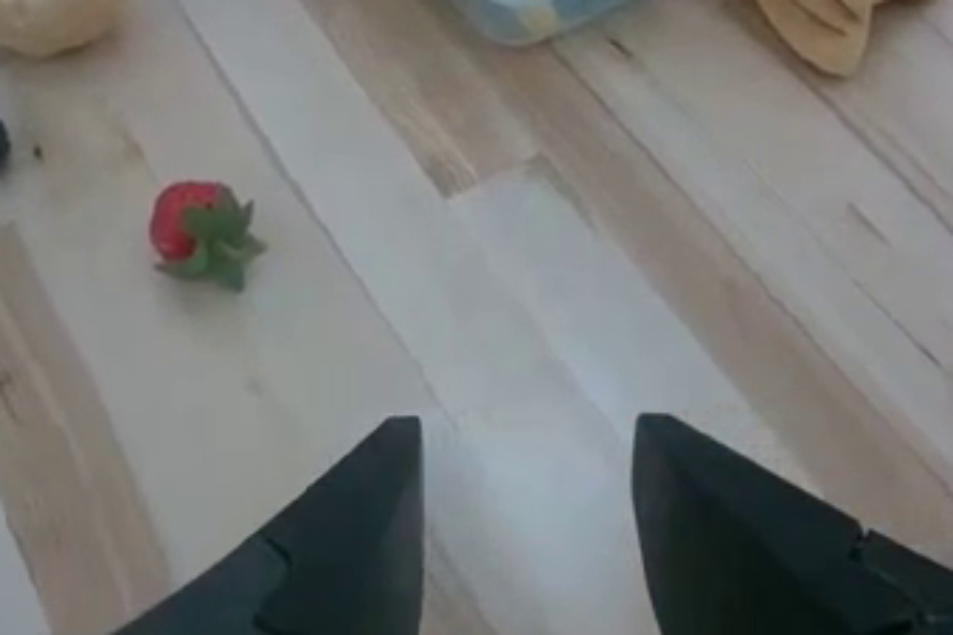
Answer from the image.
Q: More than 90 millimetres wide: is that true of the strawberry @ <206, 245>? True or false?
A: false
